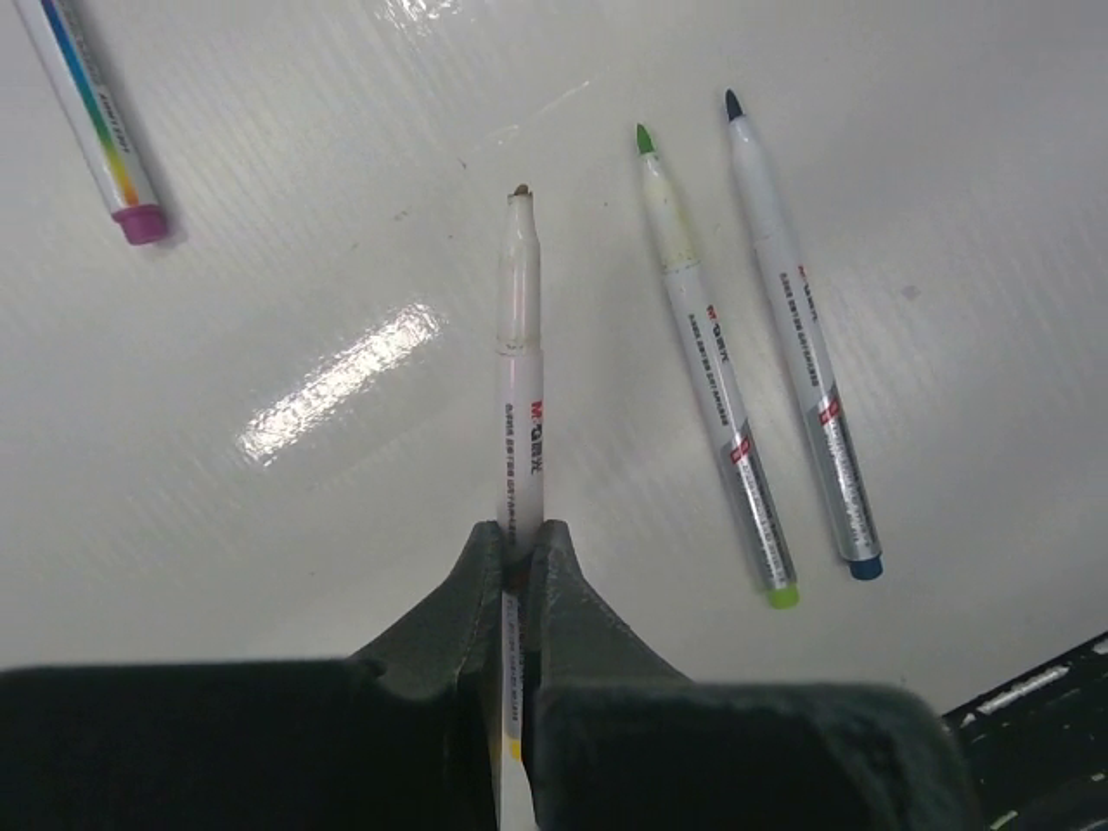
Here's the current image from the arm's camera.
Operator: In a vertically flipped version of this photo, is the blue-tipped pen near (800, 347) on the left or right?
Robot: right
Operator: Keeping the green-tipped pen near (710, 381) visible while masking the whitish pen near (520, 331), from which side of the image should a card slide in: left or right?
Robot: left
Operator: Imagine a barrier running down the right edge of the frame. Which would be nearer to it sideways, the blue-tipped pen near (800, 347) or the whitish pen near (520, 331)?
Robot: the blue-tipped pen
